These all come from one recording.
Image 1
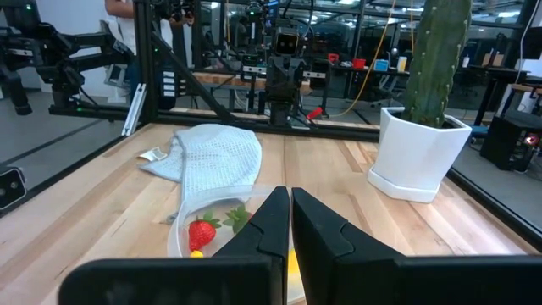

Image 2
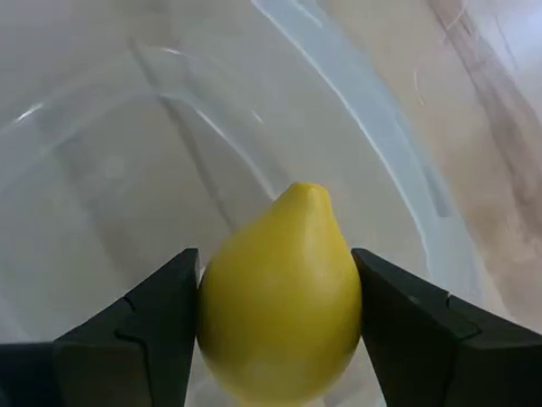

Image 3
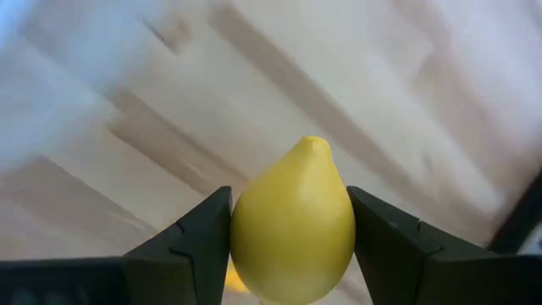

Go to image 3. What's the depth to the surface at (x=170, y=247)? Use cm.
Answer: 6
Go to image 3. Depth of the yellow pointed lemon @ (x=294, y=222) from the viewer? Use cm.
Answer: 8
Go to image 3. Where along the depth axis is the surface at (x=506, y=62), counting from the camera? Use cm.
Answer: 21
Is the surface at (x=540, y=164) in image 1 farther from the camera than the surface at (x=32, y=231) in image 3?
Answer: Yes
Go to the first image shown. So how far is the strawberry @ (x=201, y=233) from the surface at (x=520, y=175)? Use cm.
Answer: 337
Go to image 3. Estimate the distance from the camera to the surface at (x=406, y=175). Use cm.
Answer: 20
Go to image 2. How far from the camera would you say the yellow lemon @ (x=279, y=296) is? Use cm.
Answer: 8
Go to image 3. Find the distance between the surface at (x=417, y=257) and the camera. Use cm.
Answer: 6
